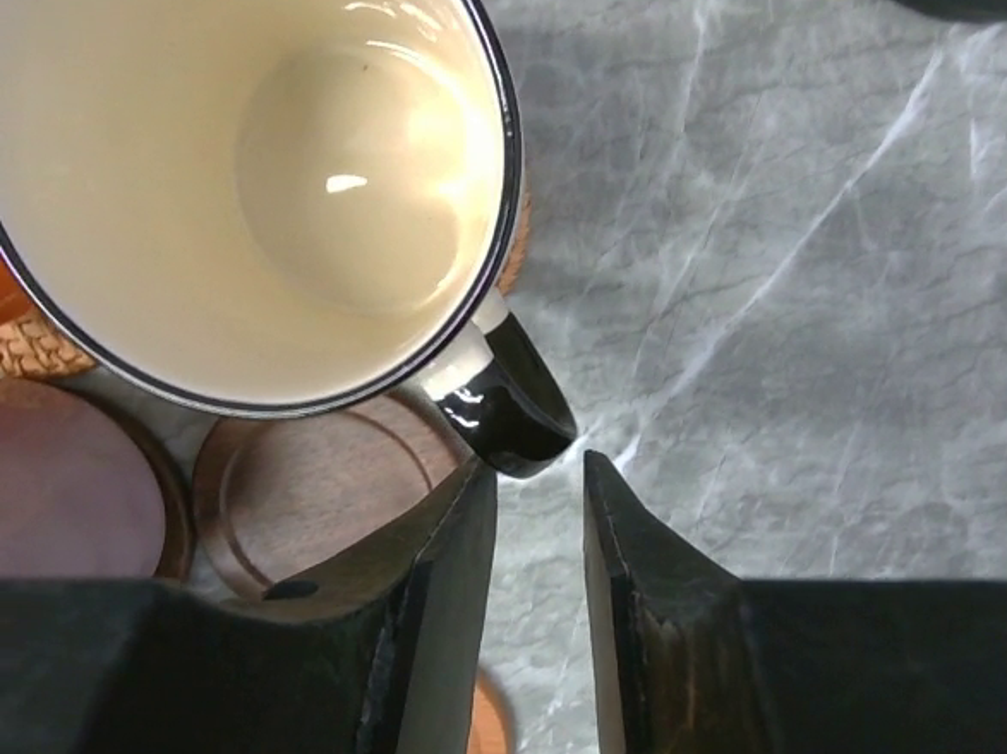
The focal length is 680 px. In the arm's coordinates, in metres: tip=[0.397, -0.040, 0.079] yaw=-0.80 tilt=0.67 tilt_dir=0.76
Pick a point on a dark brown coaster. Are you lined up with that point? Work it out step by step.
Dark brown coaster: at (292, 492)
Where the gripper would land, going straight down: (537, 465)
Error right in the image ≈ -0.080 m
Error up in the image ≈ -0.028 m
Image right, in the arm's axes = (cos(yaw), sin(yaw)) = (cos(-0.80), sin(-0.80)) = (0.697, -0.717)
Image up, in the arm's axes = (-sin(yaw), cos(yaw)) = (0.717, 0.697)
Move = error right · image right + error up · image up = -0.080 · (0.697, -0.717) + (-0.028) · (0.717, 0.697) = (-0.076, 0.038) m
Goal = tip + move = (0.397, -0.040) + (-0.076, 0.038) = (0.321, -0.002) m
Distance to move = √((-0.076)² + 0.038²) = 0.085 m
Lined up (within 0.02 m)? 0.085 ≥ 0.02, so no
